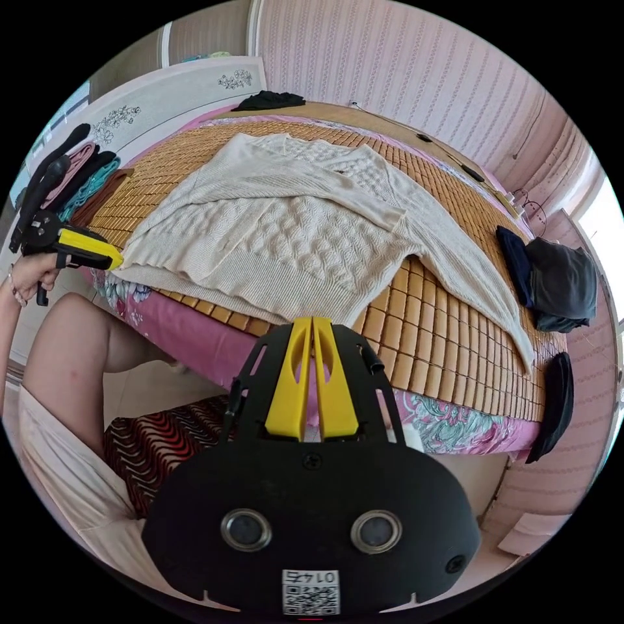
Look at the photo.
[INFO] pixel (350, 411) depth from viewpoint: 6.4cm
[INFO] pixel (250, 196) depth value: 26.6cm
[INFO] pixel (265, 173) vs pixel (180, 330) depth delta: 9.9cm
[INFO] spatial distance pixel (236, 275) to pixel (250, 196): 16.4cm
[INFO] pixel (350, 411) ↔ pixel (364, 301) distance: 17.3cm
[INFO] estimated 3D distance, pixel (180, 330) to pixel (265, 173): 34.5cm
[INFO] depth reading for pixel (403, 369): 20.3cm
